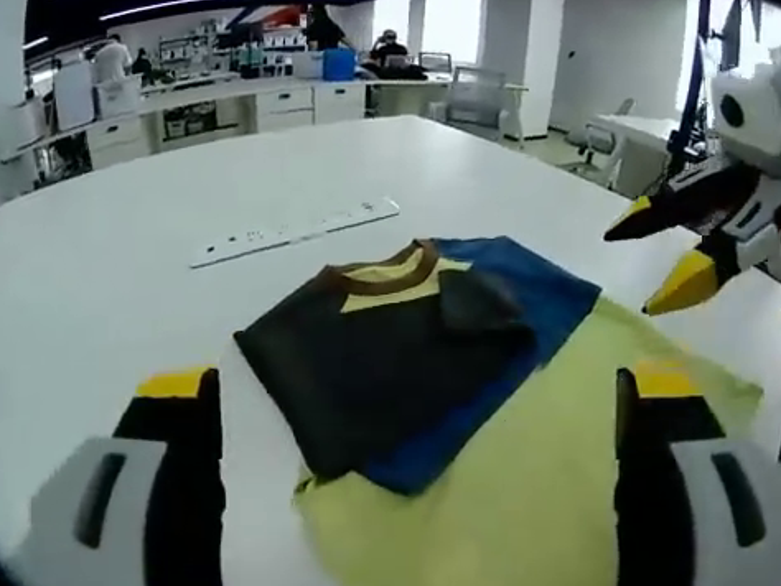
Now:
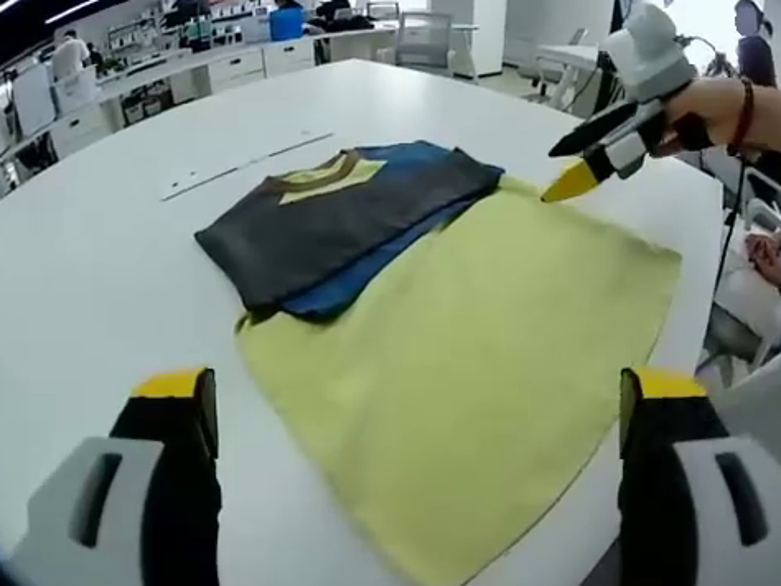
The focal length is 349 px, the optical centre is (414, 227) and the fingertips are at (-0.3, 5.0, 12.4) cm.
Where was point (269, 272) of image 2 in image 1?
[334, 418]
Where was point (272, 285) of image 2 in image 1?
[339, 440]
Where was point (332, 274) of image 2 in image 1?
[413, 431]
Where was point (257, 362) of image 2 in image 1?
[327, 540]
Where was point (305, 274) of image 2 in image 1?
[380, 429]
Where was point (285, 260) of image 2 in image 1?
[354, 404]
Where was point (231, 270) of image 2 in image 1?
[284, 403]
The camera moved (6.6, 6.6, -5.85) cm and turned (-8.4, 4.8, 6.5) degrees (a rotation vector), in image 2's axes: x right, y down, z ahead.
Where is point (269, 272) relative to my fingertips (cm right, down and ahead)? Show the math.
In image 1: (334, 418)
Lens distortion: too large to triangulate
Depth ≈ 27.8 cm
Right of the camera ≈ -12.4 cm
Down from the camera ≈ 3.8 cm
From the fingertips = (right, down, depth) − fingertips = (-12.4, 3.8, 27.8) − (-0.3, 5.0, 12.4) = (-12.1, -1.2, 15.4) cm
Between the fingers? no
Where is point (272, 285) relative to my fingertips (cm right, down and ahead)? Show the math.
In image 1: (339, 440)
Lens distortion: too large to triangulate
Depth ≈ 26.5 cm
Right of the camera ≈ -11.6 cm
Down from the camera ≈ 4.7 cm
From the fingertips = (right, down, depth) − fingertips = (-11.6, 4.7, 26.5) − (-0.3, 5.0, 12.4) = (-11.3, -0.3, 14.1) cm
Between the fingers? no
